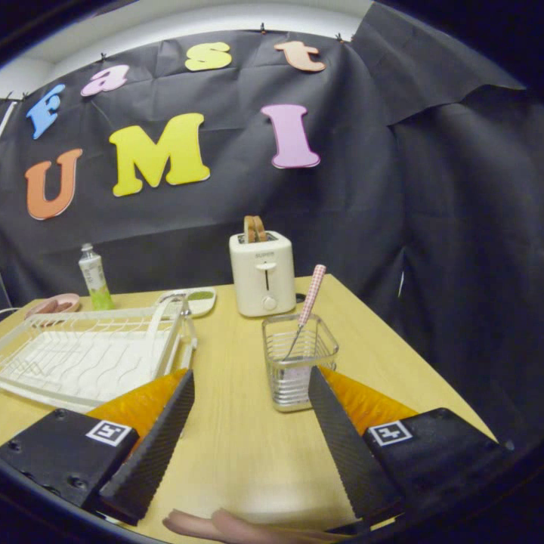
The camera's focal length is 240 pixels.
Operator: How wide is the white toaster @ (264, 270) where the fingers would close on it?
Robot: 11.9 cm
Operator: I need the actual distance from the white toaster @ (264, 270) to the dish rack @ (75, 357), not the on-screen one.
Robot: 41.7 cm
